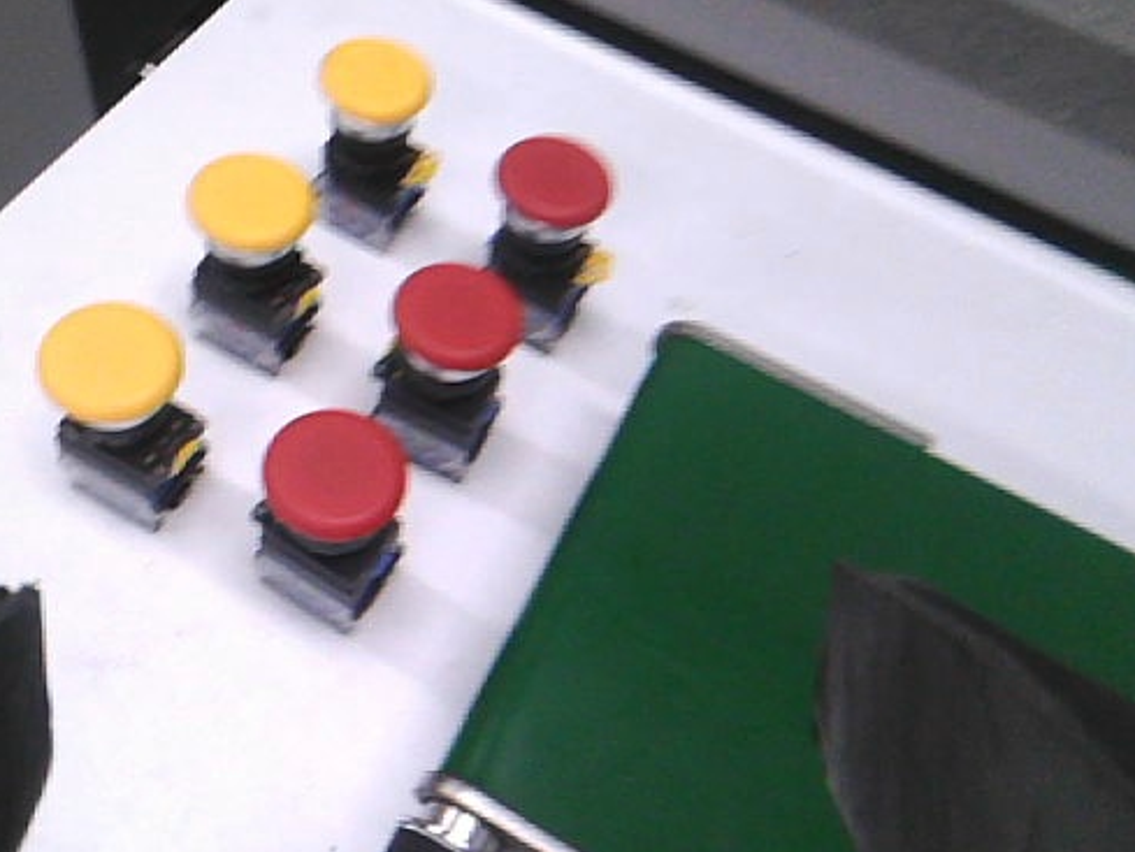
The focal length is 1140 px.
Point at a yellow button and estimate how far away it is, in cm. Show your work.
Position in the image: (114, 356)
Edge pixels: (38, 363), (182, 363)
Span in the image = 182 - 38 = 144 px
Physical span ≈ 3.7 cm
Depth = focal length × physical span / span in the image = 1140 × 3.7 / 144 = 29.3 cm
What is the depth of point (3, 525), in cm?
35.6
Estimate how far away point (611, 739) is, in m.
0.27
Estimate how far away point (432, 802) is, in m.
0.26
